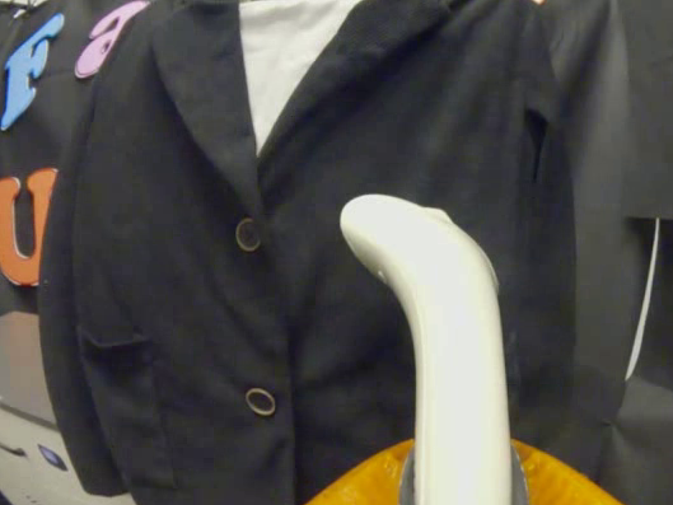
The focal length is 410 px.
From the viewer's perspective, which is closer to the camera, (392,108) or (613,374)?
(392,108)

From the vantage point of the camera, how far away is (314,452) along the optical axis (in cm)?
26.2

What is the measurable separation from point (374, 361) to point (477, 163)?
0.553 feet

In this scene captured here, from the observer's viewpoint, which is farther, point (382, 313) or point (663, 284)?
point (663, 284)

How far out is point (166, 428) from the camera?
271 millimetres

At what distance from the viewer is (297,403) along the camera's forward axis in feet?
0.86

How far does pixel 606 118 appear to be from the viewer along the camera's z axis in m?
0.70

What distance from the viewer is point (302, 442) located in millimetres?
262

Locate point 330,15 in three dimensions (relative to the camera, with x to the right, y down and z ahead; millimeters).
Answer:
(-24, -216, 278)

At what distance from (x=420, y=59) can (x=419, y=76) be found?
0.060ft

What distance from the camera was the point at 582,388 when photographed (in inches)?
27.86

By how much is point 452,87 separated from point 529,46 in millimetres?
96

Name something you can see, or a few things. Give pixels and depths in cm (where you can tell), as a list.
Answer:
- garment steamer (453, 414)
- jacket (331, 309): 26.3 cm
- grey cabinet (13, 414)
- shirt (286, 60): 28.4 cm

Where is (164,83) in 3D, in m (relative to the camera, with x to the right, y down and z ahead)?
(-0.148, -0.148, 0.274)

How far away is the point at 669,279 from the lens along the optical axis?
60.7cm

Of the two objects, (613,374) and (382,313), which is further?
(613,374)

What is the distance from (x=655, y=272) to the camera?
65.2cm

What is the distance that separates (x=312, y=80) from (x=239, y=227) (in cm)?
12.1
